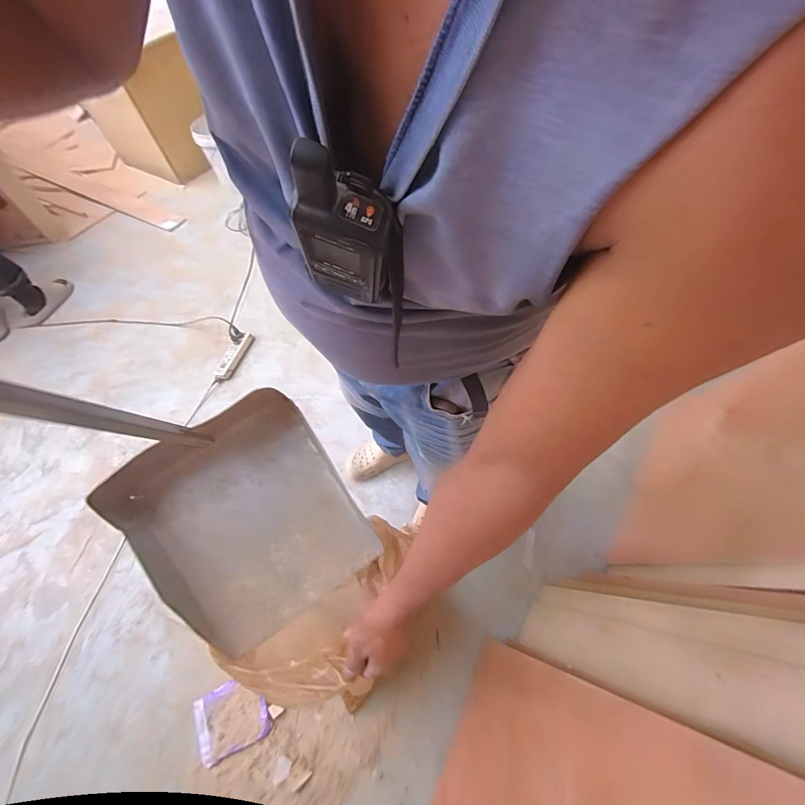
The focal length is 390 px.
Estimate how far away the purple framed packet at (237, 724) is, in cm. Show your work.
Endpoints: (197, 743), (268, 705)
Actual span ≈ 20.3 cm
Span in the image = √((268 − 197)² + (743 − 705)²) = 81 px
Depth = focal length × actual span ÷ span in the image = 390 × 20.3 ÷ 81 = 97.7 cm
